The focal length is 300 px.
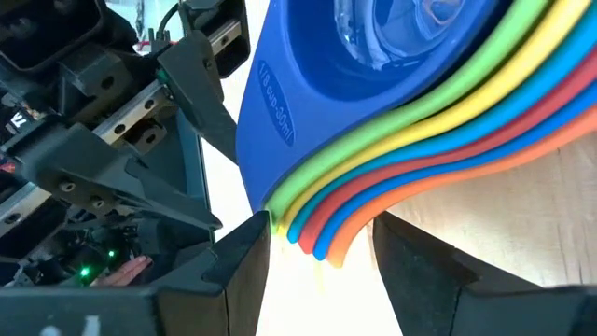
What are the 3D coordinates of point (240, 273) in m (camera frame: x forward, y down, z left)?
(0.064, 0.022, 0.012)

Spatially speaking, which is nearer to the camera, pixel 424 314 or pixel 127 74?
pixel 424 314

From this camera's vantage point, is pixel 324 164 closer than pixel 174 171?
Yes

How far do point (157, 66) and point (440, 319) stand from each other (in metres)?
0.17

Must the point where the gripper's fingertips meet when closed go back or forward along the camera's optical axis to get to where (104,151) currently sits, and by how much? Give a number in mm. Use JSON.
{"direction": "forward", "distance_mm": 23}

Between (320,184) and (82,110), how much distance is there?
0.12 metres

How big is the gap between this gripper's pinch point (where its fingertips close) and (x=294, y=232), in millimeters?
12

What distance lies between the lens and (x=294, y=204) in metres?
0.10

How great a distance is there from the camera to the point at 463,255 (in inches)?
2.79

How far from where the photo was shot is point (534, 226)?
0.10 meters

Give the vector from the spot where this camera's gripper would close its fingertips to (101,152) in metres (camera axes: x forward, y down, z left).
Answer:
(0.022, -0.026, 0.095)

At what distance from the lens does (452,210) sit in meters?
0.12

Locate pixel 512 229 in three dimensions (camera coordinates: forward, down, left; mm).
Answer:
(106, 21, -77)

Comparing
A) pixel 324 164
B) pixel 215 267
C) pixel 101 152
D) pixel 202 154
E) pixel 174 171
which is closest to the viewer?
pixel 215 267

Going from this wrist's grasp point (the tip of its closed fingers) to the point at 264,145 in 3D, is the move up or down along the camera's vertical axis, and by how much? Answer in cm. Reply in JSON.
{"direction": "up", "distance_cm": 2.7}

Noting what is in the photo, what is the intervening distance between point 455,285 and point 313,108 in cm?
5.4

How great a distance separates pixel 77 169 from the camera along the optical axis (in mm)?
126

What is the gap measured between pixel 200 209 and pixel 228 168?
16.6cm

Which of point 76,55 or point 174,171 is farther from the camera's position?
point 174,171

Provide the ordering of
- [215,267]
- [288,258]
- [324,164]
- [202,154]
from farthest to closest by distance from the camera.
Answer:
[202,154], [288,258], [324,164], [215,267]

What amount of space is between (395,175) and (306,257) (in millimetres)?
142

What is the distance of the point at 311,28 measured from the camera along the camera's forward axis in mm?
89

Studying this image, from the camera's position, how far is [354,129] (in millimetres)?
78

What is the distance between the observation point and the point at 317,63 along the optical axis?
0.288ft

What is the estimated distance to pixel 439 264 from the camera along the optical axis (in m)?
0.07

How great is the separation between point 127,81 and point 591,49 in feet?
0.54

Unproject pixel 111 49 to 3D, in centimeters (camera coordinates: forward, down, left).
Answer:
(14.2, -5.7, 8.7)
